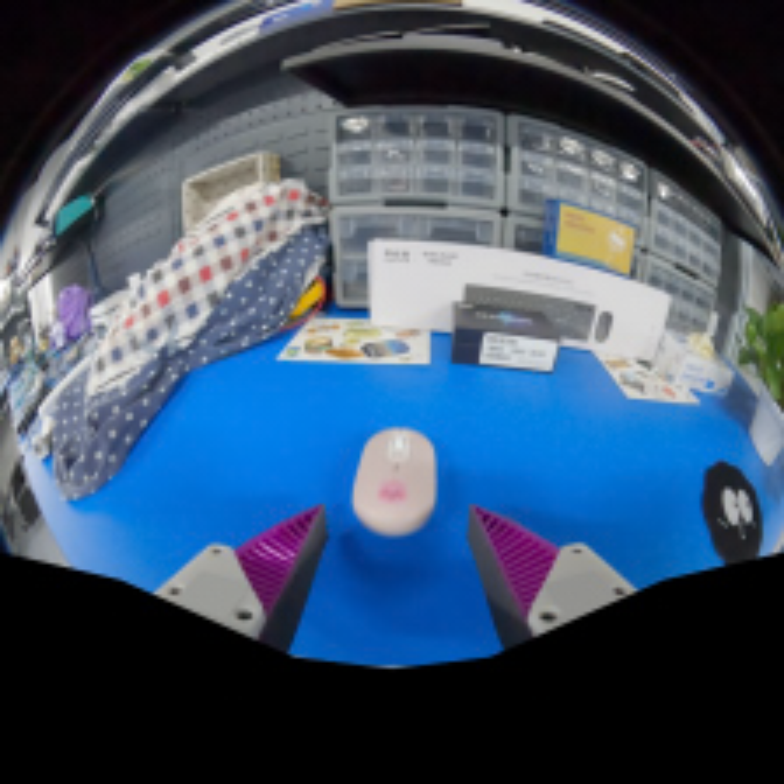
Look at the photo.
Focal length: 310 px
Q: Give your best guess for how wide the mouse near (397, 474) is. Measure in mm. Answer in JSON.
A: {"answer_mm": 58}
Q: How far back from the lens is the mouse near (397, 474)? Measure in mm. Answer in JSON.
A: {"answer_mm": 211}
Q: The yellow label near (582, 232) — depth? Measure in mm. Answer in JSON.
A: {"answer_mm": 340}
